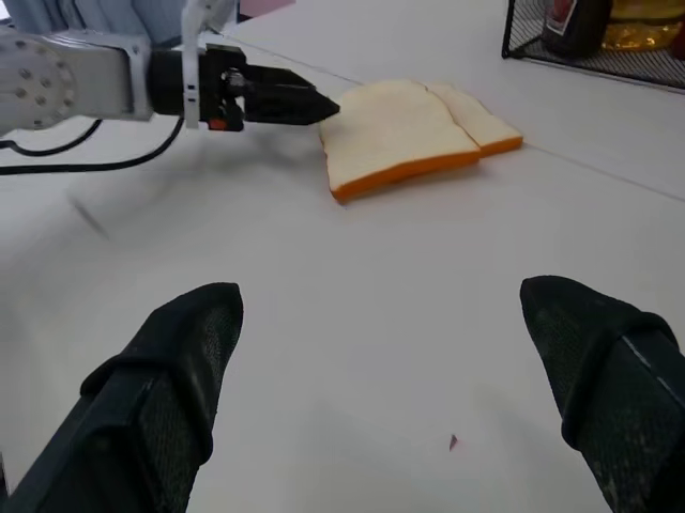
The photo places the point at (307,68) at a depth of nineteen inches.
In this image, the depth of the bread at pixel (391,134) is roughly thirteen inches.
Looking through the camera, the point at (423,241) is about eleven inches away.
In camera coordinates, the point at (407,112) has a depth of fourteen inches.
